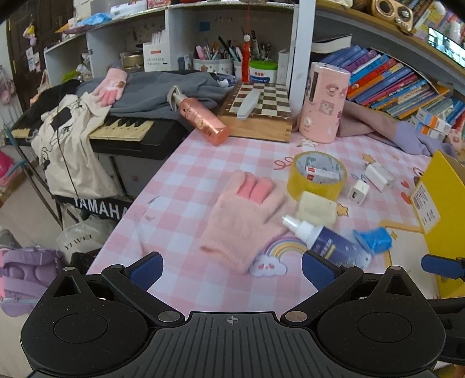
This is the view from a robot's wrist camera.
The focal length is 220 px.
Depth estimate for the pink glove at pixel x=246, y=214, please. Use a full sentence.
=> From the viewpoint of this photo, the pink glove at pixel x=246, y=214 is 26.1 cm away.
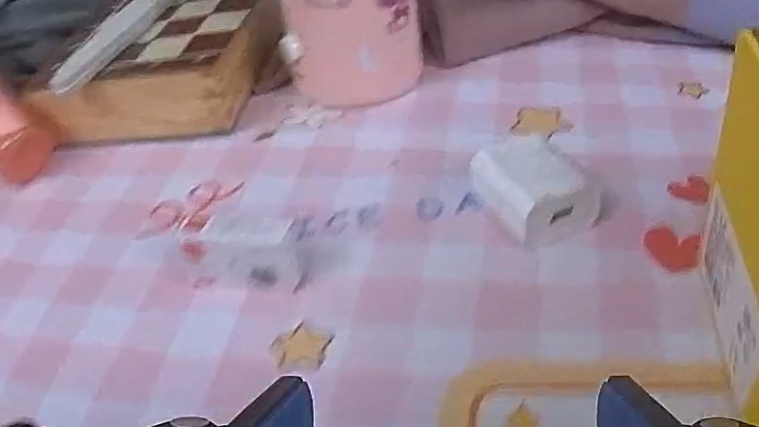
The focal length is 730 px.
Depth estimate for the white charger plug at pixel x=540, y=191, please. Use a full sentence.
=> From the viewpoint of this photo, the white charger plug at pixel x=540, y=191 is 32.3 cm away.
